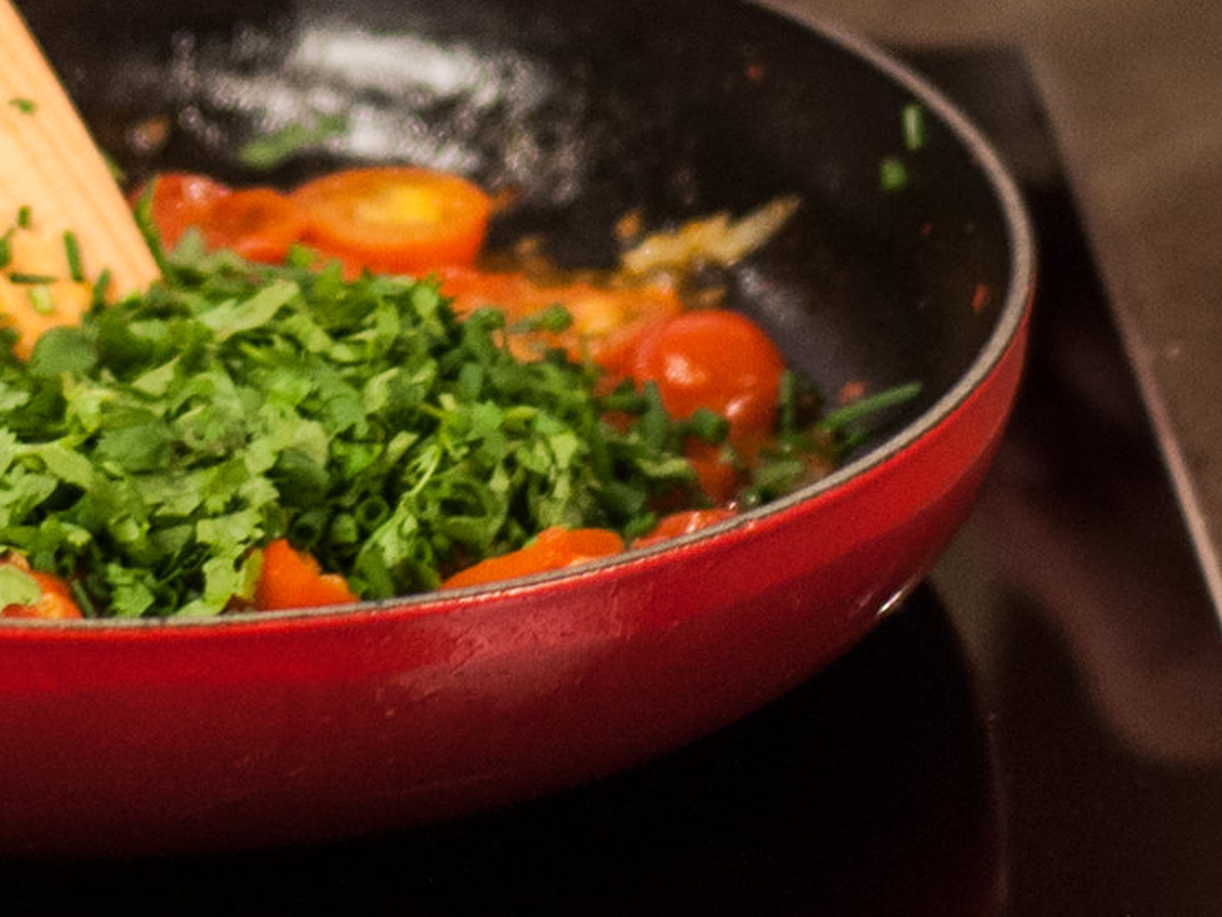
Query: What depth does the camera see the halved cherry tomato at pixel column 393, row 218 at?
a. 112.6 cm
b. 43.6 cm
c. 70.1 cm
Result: c. 70.1 cm
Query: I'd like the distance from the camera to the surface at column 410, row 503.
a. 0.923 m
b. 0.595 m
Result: b. 0.595 m
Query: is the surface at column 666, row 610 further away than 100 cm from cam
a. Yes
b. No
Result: b. No
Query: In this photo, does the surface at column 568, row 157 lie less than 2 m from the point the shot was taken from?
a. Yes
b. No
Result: a. Yes
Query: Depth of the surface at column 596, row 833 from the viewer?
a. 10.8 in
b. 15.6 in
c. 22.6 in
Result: c. 22.6 in
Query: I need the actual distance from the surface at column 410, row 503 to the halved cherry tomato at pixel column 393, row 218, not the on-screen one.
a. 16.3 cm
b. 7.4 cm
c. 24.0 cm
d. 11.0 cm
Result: d. 11.0 cm
